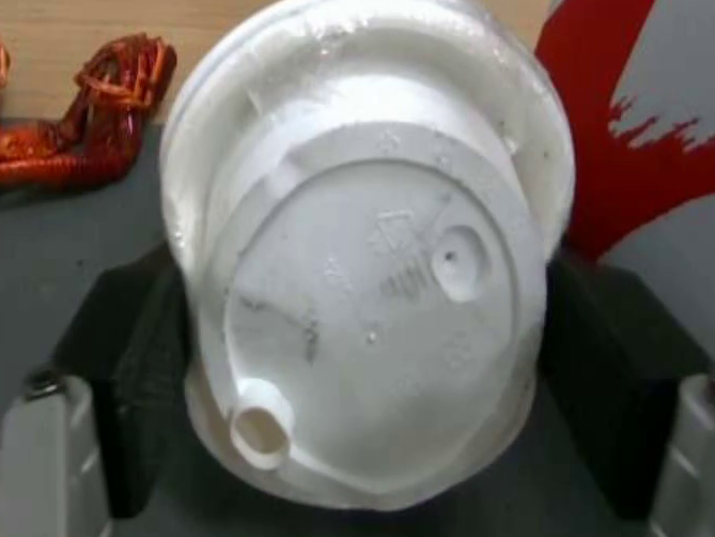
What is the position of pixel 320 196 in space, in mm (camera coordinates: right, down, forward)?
(-7, -10, 93)

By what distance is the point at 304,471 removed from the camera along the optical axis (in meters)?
0.109

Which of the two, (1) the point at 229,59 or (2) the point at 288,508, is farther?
(2) the point at 288,508

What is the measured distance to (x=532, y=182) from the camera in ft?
0.367

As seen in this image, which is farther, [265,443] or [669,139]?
[669,139]

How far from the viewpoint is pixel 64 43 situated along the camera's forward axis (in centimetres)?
26.3

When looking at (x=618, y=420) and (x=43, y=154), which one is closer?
(x=618, y=420)

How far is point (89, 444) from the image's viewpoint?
0.259ft

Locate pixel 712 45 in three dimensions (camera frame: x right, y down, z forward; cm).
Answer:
(9.0, -4.3, 13.6)

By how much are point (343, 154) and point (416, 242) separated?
0.019 metres

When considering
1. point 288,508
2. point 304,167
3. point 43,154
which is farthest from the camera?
point 43,154

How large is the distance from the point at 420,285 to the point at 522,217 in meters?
0.021

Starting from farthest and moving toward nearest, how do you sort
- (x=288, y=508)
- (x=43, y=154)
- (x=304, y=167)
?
(x=43, y=154)
(x=288, y=508)
(x=304, y=167)

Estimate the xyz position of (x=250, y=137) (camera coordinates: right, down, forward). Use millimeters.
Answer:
(-21, -19, 100)

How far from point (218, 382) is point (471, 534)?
0.074m

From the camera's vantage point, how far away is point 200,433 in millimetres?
113

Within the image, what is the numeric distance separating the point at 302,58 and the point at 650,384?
74mm

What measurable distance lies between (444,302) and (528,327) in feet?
0.061

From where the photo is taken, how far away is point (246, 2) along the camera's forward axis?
0.335m

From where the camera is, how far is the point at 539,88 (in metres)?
0.107

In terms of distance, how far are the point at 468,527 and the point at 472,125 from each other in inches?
3.15

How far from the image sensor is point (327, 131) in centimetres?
9.1

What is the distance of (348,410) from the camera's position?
0.106m
